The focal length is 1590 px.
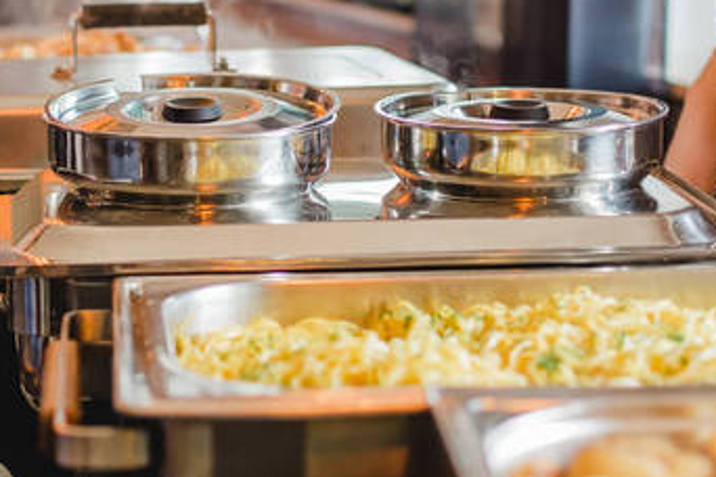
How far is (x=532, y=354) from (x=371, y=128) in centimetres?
63

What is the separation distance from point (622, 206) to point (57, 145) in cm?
50

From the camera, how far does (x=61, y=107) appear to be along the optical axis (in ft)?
4.88

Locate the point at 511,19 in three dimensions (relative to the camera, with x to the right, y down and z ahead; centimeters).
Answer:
(26, -37, 267)

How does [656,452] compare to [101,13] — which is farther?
[101,13]

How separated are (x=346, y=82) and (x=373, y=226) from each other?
50 centimetres

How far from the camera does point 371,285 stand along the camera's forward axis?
122cm

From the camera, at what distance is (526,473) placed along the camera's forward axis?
918 millimetres

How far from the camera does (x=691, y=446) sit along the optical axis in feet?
3.09

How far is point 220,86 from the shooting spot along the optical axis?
1673 millimetres

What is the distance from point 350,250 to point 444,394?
0.37 metres

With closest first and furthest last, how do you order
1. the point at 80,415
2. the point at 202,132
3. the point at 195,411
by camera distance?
the point at 195,411
the point at 80,415
the point at 202,132

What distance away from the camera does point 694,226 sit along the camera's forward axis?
137 cm

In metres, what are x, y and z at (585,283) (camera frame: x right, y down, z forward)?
(0.17, 0.03, 1.24)

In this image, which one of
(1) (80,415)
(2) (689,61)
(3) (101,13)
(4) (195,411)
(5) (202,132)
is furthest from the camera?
(2) (689,61)

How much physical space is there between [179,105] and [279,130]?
0.11 meters

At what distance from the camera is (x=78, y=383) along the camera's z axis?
1104 mm

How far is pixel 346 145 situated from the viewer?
5.60ft

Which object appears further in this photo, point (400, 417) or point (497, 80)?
point (497, 80)

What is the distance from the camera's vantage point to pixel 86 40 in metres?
2.38

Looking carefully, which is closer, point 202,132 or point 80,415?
point 80,415

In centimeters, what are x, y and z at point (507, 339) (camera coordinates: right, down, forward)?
(11, 7, 116)

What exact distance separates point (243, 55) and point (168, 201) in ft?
2.17
